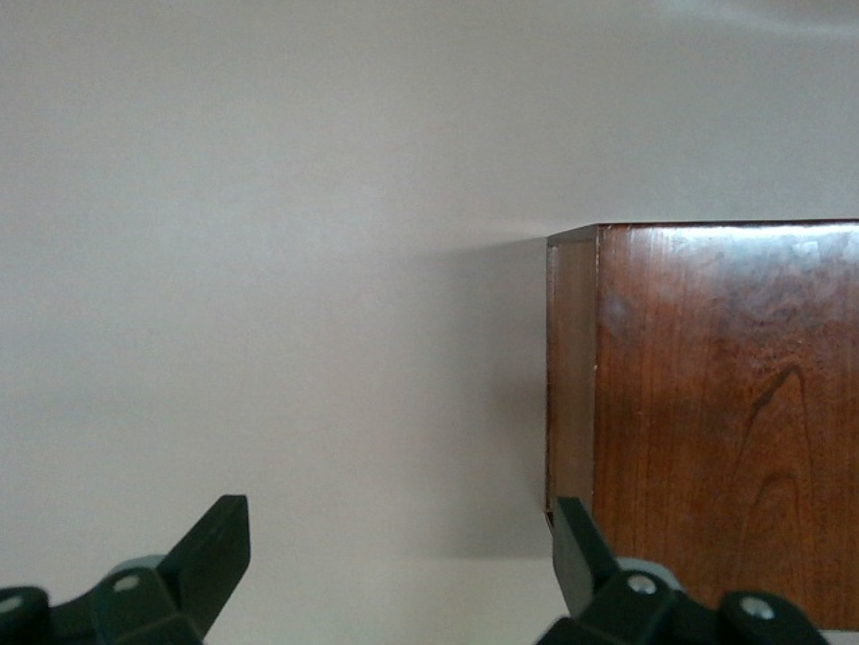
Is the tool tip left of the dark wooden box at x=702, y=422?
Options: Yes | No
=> Yes
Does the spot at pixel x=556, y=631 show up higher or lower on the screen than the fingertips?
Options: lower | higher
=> lower
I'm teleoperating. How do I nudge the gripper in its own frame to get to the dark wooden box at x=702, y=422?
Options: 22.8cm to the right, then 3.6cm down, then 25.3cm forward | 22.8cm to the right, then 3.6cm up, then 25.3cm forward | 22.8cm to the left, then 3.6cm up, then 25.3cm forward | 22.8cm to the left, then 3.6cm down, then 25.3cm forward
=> 22.8cm to the right, then 3.6cm down, then 25.3cm forward
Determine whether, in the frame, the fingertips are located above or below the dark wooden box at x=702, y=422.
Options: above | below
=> below
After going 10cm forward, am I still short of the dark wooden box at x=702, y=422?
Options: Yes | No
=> Yes
